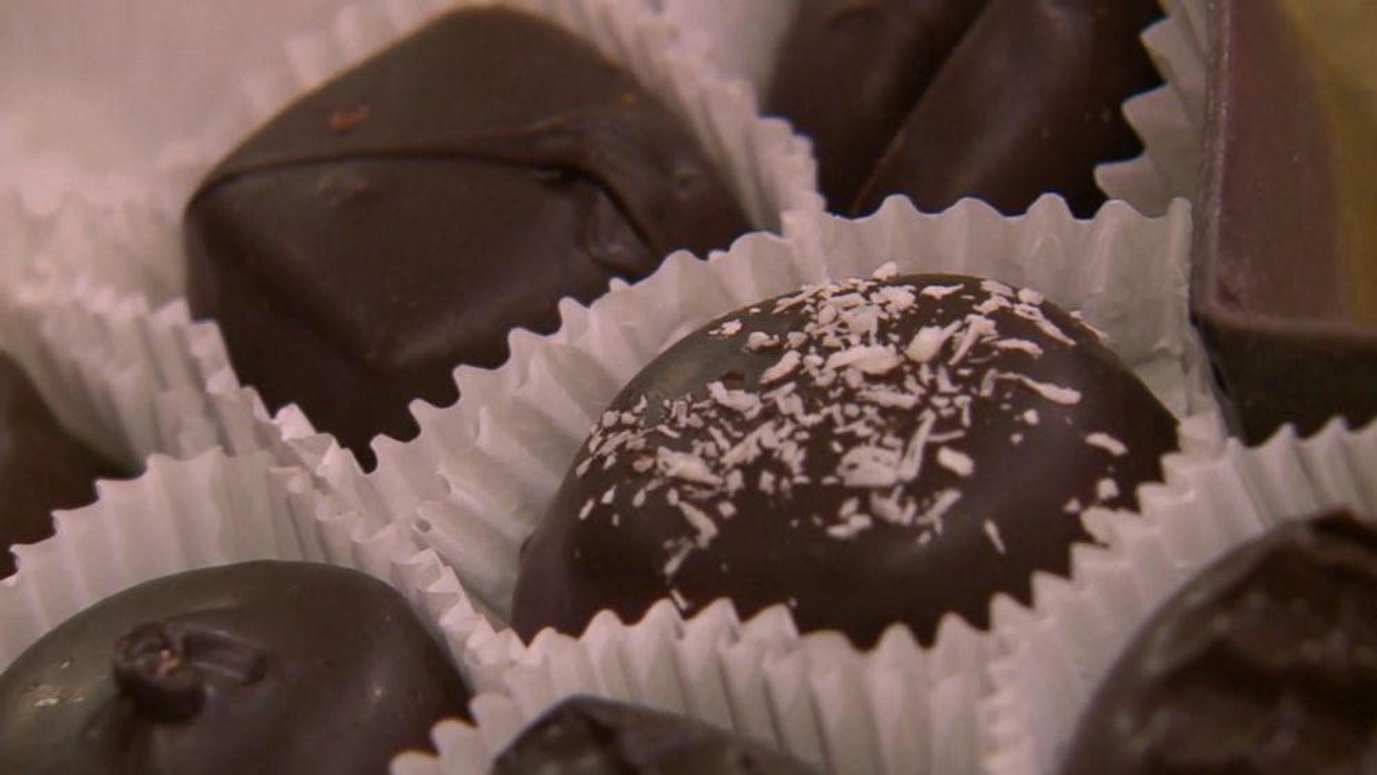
End to end, the chocolate candy @ (846,464) spans about 29 mm.
For the chocolate candy @ (846,464) versus the blurred background chocolate @ (440,217), the deeper object is the blurred background chocolate.
The segment joining the chocolate candy @ (846,464) and the blurred background chocolate @ (440,217) has a length of 38 mm.
